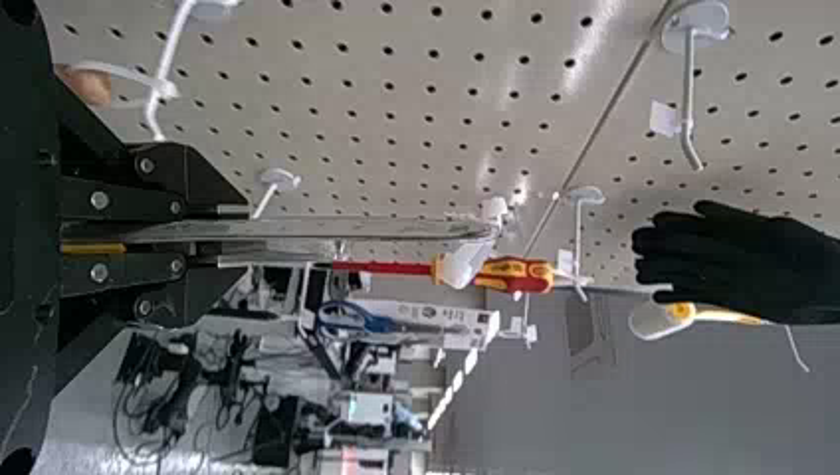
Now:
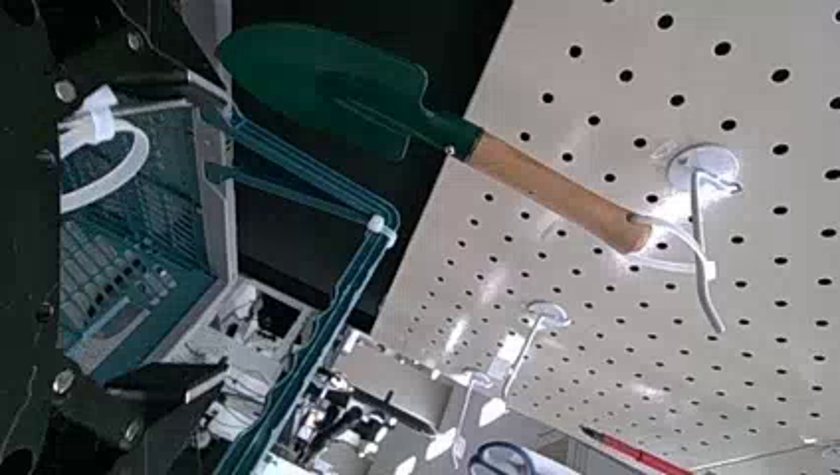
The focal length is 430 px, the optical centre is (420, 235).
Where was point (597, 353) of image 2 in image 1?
[348, 195]
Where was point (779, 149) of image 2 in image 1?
out of view
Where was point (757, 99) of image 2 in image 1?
out of view
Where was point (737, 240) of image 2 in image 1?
[301, 44]
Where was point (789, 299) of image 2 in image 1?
[389, 79]
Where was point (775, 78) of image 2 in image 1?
out of view
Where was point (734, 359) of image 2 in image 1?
[425, 152]
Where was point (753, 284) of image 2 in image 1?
[354, 78]
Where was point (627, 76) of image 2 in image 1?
out of view
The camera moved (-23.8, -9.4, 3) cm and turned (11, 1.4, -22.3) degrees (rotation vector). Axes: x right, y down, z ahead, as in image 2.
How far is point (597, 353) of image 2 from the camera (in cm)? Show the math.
Same point in image 1: (348, 195)
Lens distortion: small
With the camera's turn undone = (348, 195) rotated by (-11, -1.4, 22.3) degrees = (343, 249)
Parallax in x = 343 - 597 = -254 px
Pixels from centre = 343 - 420 = -77 px
Depth = (focal length * move right - pixels from centre * move ahead) / parallax = (430 * (-23.8) - (-77) * 3) / (-254) = (-10234 - (-231)) / (-254) = -10003 / (-254) = 39.4 cm
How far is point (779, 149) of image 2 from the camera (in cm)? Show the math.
Same point in image 1: out of view, so can't triangulate
Depth ≈ 21.9 cm
